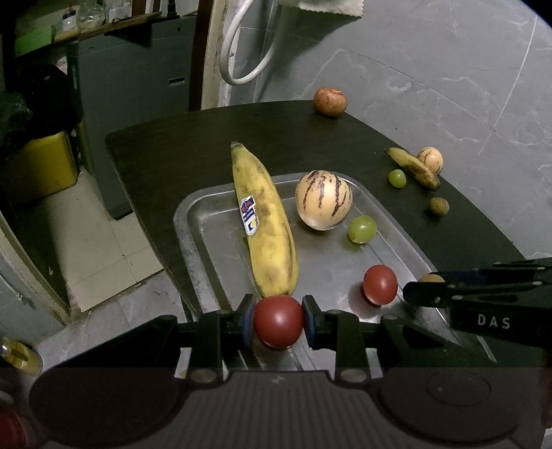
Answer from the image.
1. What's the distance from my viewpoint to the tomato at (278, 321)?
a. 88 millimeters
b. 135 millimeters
b.
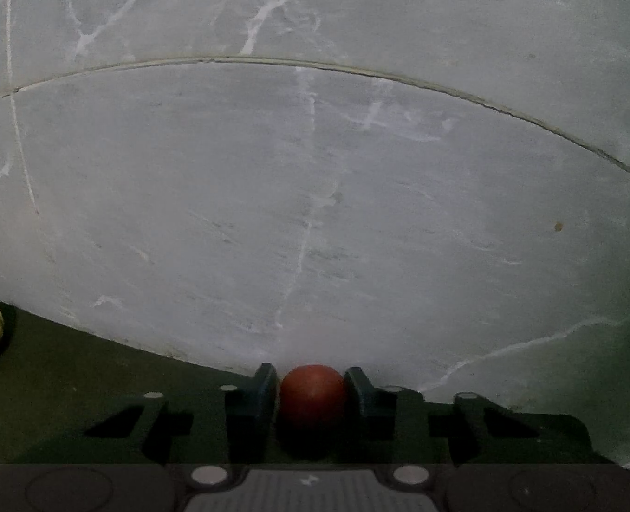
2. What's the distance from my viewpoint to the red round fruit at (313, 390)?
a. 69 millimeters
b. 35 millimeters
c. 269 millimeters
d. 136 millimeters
d.
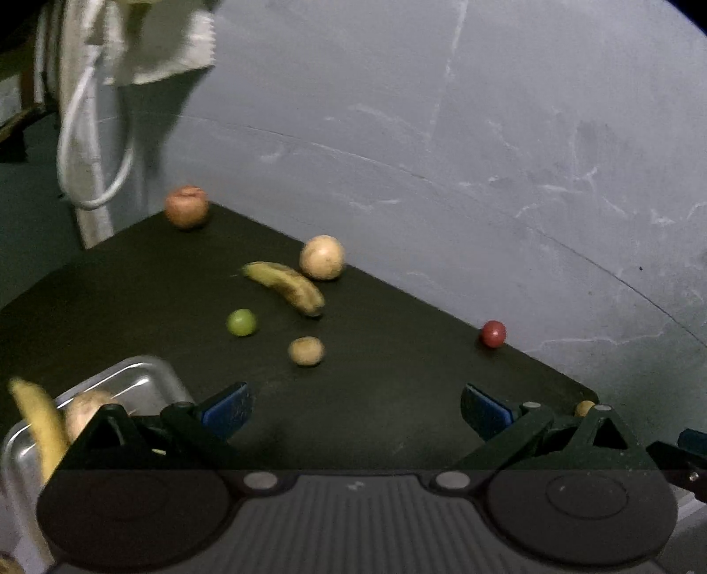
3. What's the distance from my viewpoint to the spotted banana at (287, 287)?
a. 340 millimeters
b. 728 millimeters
a.
